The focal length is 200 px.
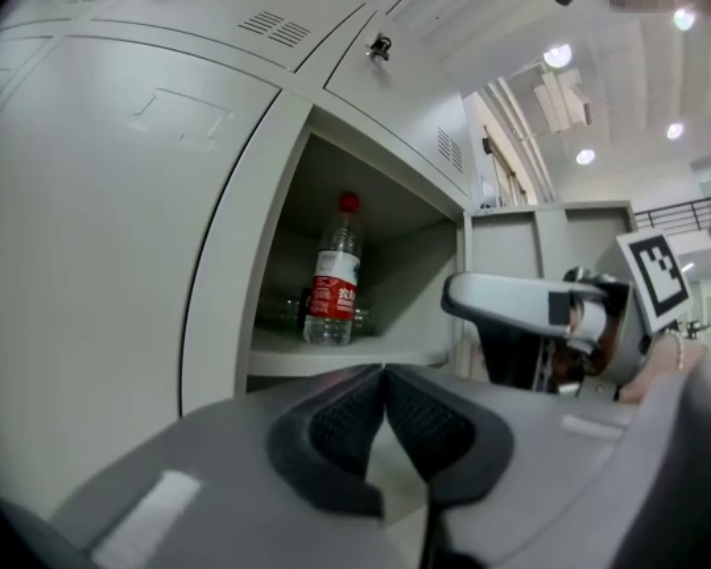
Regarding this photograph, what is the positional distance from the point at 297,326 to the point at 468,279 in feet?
1.213

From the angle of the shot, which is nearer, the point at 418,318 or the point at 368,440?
the point at 368,440

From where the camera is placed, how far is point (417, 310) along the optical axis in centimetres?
36.4

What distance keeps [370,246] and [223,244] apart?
0.436m

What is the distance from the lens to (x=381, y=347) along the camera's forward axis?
281mm

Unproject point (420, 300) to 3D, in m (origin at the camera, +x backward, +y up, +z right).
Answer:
(-0.362, -0.031, 0.121)

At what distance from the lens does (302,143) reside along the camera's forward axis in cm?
14.7

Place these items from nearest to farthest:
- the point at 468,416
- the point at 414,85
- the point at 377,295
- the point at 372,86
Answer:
the point at 468,416 < the point at 372,86 < the point at 414,85 < the point at 377,295

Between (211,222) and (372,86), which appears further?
(372,86)

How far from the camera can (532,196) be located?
4.082 metres

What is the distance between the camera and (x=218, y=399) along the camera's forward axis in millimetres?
97

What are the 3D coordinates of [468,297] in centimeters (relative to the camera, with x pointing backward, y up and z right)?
(-10.9, -0.9, 6.8)

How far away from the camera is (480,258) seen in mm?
245

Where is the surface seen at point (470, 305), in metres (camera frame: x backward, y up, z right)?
(-0.107, -0.014, 0.068)

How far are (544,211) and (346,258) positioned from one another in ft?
0.906

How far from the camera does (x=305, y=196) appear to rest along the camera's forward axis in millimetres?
320

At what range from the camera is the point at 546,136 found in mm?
2556

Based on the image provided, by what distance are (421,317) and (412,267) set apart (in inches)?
4.10

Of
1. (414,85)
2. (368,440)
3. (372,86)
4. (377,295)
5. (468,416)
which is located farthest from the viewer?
(377,295)

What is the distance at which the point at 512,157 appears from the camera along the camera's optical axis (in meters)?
3.184

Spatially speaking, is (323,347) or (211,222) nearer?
(211,222)

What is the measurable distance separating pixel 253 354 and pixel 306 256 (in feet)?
1.307

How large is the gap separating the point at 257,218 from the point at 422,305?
31.3 cm
